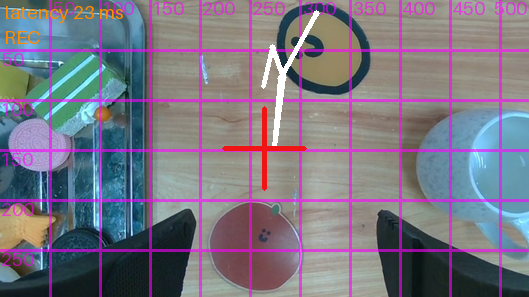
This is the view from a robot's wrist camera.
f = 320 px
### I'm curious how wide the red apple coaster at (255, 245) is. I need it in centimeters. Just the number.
8.1

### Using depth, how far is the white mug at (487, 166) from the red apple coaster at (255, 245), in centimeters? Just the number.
23.0

